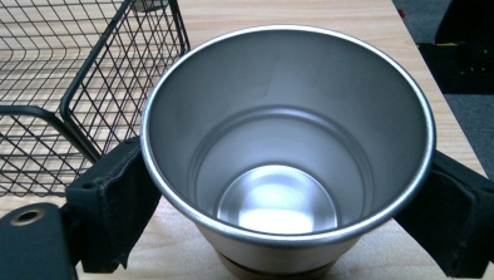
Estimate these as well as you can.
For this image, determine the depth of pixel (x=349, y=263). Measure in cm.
12.6 cm
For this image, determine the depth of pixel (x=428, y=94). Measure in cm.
18.7 cm
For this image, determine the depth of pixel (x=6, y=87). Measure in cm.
22.7 cm
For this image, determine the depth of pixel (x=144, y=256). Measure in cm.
13.4 cm
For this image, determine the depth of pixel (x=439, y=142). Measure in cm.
16.4 cm
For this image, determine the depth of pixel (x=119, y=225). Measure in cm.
6.8 cm
